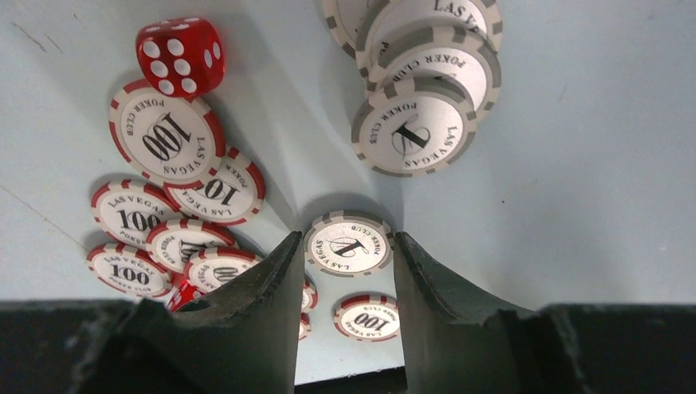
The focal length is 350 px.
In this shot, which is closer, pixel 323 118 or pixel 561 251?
pixel 323 118

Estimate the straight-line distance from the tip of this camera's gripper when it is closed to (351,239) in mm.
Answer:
5

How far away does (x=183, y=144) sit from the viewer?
0.12 meters

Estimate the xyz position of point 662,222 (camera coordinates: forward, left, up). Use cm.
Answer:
(14.3, -12.8, -1.0)

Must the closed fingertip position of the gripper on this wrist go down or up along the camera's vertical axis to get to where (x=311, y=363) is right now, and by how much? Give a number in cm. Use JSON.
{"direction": "down", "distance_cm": 8.9}

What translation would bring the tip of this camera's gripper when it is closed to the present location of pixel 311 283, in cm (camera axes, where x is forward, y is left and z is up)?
(2.2, 1.8, -2.4)

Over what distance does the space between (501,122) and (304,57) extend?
68 millimetres

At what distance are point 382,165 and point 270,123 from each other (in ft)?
0.14

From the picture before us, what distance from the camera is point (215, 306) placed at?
2.97 inches

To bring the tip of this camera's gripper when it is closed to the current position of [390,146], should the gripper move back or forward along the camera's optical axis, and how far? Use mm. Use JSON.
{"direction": "back", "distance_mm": 32}

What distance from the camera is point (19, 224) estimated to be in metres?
0.16

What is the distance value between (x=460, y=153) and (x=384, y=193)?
0.109 ft

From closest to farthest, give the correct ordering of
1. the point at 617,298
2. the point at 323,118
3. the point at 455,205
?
the point at 323,118
the point at 455,205
the point at 617,298

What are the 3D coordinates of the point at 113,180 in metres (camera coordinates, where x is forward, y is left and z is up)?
(0.139, 0.094, 0.007)

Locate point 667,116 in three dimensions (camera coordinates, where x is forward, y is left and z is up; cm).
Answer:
(11.5, -10.4, 2.6)

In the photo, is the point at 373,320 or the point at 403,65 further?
the point at 373,320

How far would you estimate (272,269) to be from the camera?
0.10m

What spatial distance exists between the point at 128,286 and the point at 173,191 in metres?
0.07

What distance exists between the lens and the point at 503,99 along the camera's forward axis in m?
0.11

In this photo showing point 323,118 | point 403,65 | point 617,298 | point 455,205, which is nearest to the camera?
point 403,65

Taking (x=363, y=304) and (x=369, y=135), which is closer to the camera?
(x=369, y=135)

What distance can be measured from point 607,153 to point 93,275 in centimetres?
23.5

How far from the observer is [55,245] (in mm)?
164

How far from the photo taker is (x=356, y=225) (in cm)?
13.9

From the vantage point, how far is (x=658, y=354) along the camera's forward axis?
3.1 cm

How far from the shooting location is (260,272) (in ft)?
0.33

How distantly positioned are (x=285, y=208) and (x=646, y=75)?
0.13m
